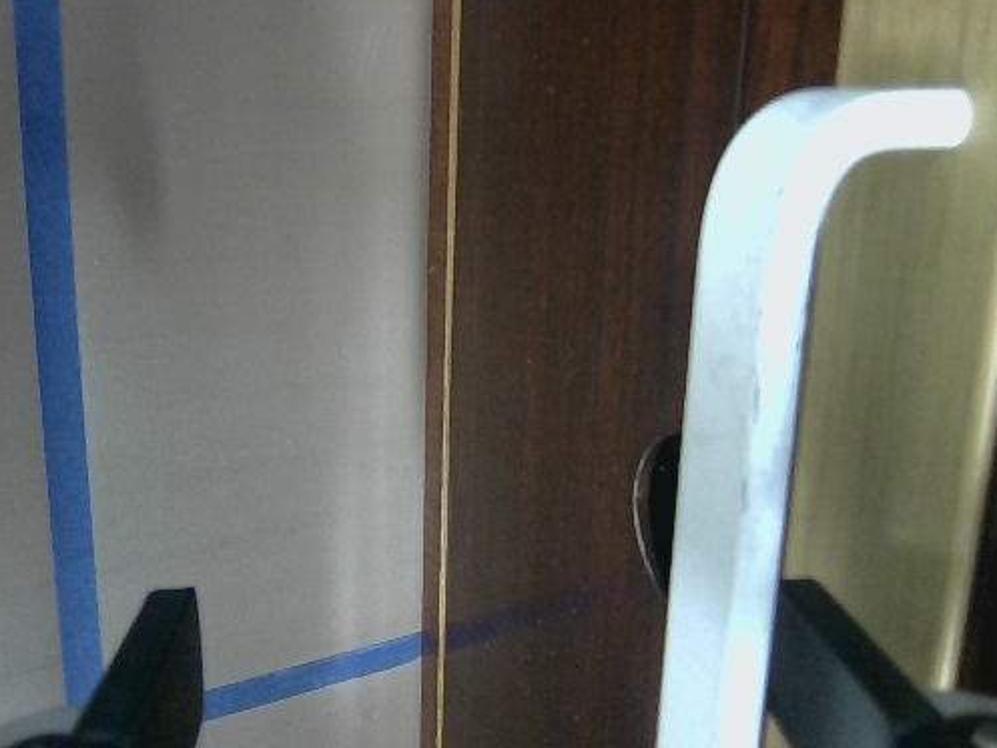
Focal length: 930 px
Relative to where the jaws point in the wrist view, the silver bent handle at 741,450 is 0.039 m up.
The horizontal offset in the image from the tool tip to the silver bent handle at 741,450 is 0.031 m right.
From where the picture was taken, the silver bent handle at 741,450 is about 0.118 m away.
